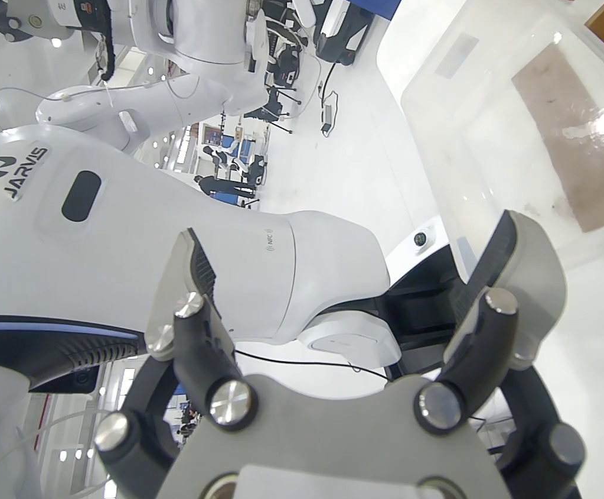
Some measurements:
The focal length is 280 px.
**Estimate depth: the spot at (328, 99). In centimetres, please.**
257.7 centimetres

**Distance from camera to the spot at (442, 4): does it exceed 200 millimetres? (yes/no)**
Yes

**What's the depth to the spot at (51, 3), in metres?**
0.222 metres

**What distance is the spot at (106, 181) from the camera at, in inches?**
13.5 inches

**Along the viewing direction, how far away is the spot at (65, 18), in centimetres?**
23.5 centimetres

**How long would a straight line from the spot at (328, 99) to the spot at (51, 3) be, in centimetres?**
270.5 centimetres

